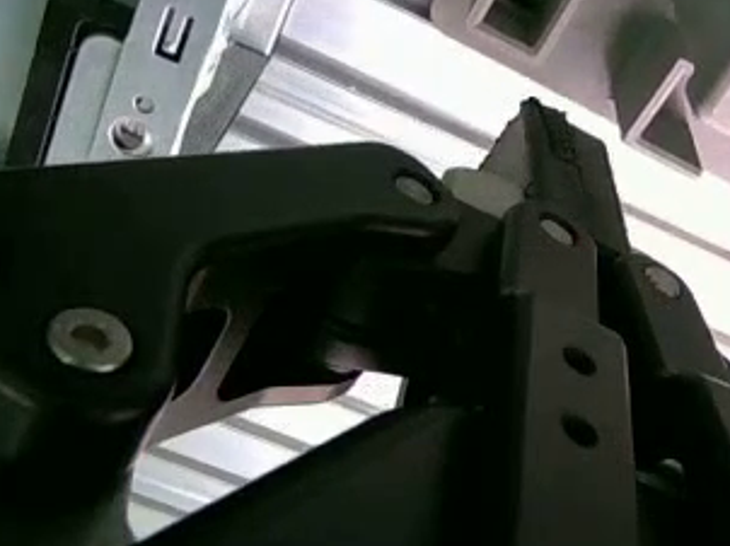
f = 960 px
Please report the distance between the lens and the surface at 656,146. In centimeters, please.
33.1cm
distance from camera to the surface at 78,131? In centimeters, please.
21.4cm
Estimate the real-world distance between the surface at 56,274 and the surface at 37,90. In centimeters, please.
14.0cm
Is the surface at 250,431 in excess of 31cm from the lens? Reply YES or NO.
YES
